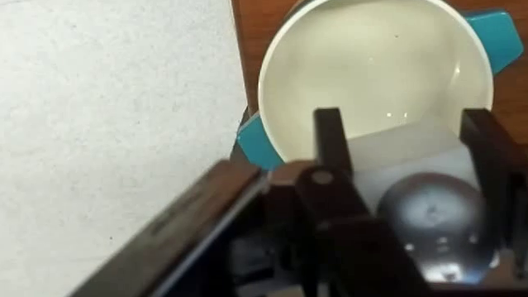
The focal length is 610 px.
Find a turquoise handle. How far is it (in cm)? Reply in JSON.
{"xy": [490, 21], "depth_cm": 30.4}
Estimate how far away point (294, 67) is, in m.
0.341
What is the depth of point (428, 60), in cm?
32.9
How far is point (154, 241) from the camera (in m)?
0.103
